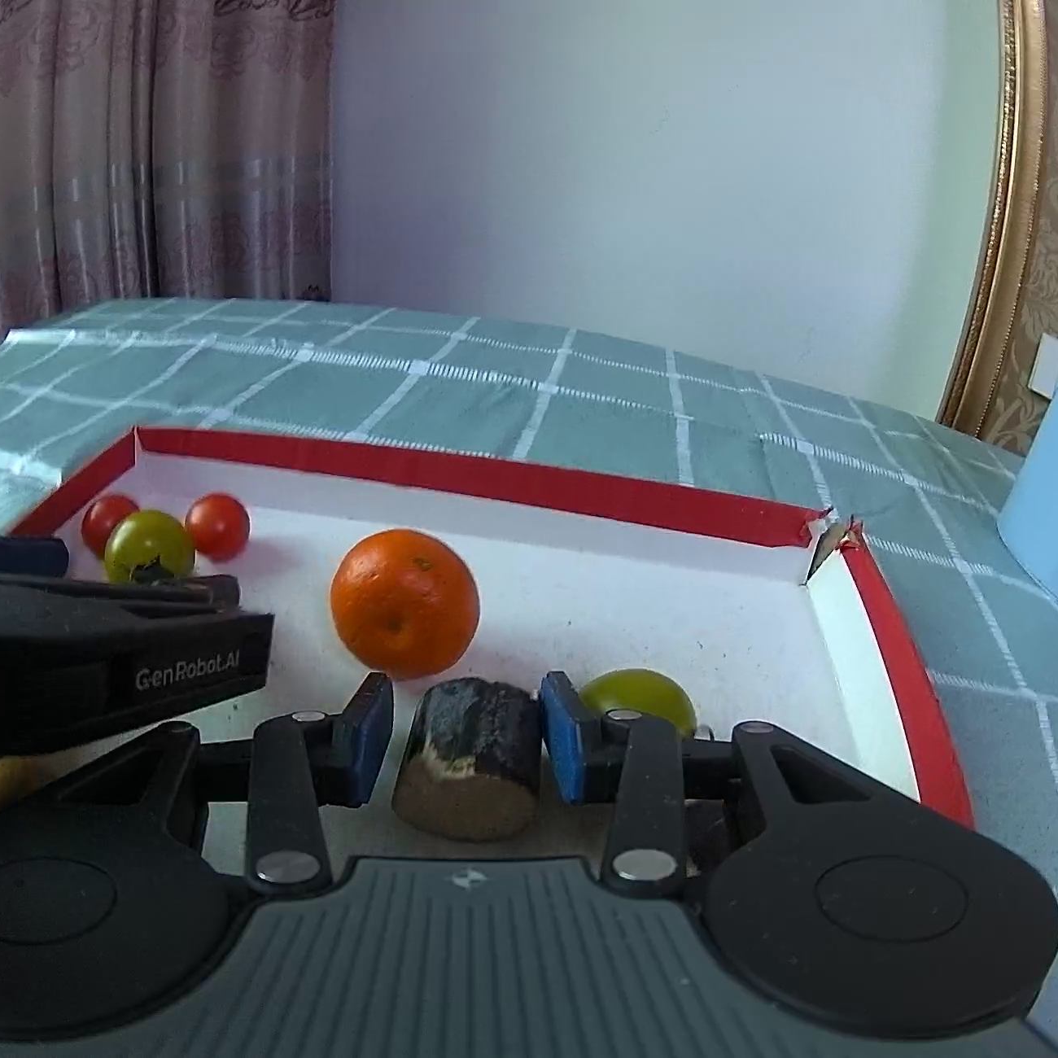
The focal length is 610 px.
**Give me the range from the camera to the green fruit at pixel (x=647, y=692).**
0.15m

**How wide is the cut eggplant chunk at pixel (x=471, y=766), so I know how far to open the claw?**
0.03m

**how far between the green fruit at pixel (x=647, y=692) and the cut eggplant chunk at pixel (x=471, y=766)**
0.06m

